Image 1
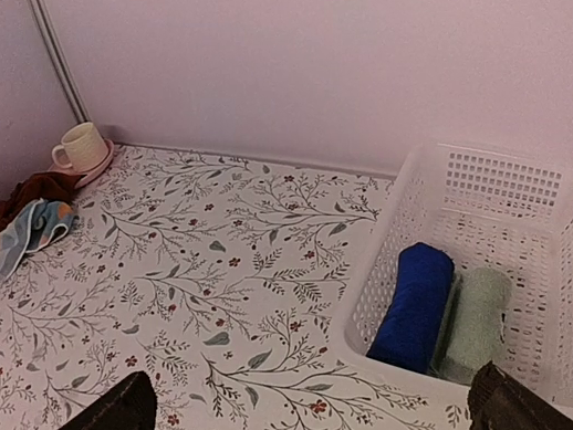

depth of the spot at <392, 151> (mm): 593
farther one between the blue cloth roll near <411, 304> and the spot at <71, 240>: spot at <71, 240>
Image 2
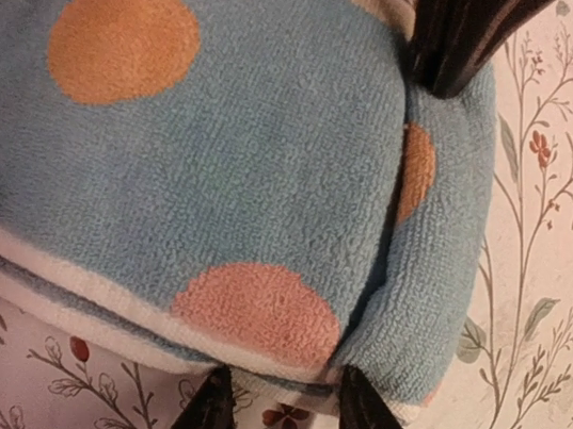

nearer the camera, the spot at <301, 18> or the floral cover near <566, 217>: spot at <301, 18>
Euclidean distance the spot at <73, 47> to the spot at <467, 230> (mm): 125
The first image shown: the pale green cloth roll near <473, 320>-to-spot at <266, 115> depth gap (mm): 334
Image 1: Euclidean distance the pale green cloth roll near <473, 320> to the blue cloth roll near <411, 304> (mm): 64
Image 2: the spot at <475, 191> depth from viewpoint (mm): 100
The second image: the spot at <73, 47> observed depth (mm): 83
